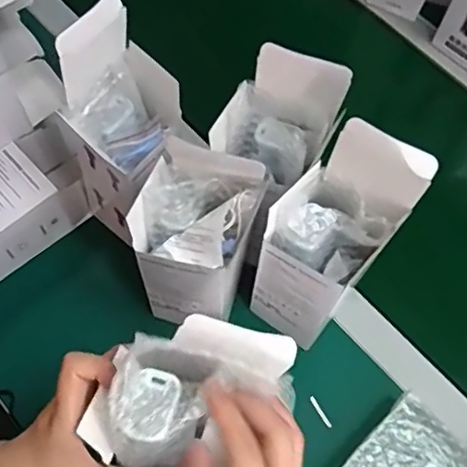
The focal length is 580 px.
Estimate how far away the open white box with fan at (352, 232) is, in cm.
48.0
